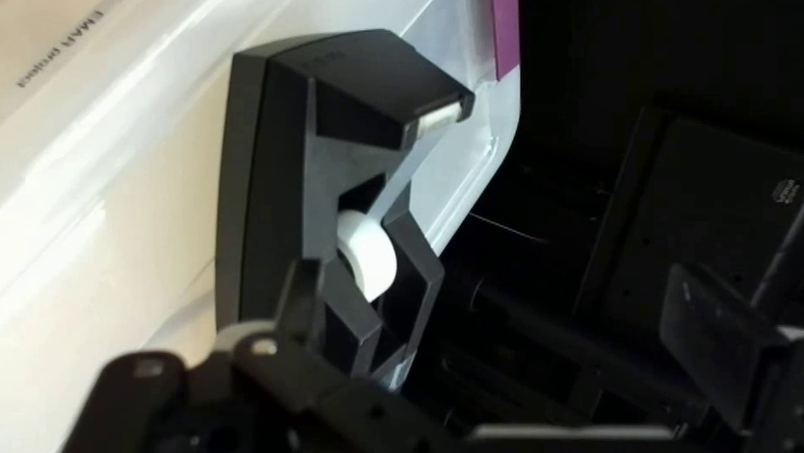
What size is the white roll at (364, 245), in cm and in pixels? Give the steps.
Physical span ≈ 3.4 cm
Edges: (346, 210), (387, 288)
Apparent span = √((387 − 346)² + (288 − 210)²) = 88 px
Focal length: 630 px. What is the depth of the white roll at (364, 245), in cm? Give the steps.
Distance = focal length × physical span / apparent span = 630 × 3.4 / 88 = 24.3 cm
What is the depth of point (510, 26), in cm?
36.6
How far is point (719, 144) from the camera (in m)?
0.61
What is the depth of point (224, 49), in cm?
19.7
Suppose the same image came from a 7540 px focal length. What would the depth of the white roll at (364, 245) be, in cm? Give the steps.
Distance = focal length × physical span / apparent span = 7540 × 3.4 / 88 = 291.3 cm
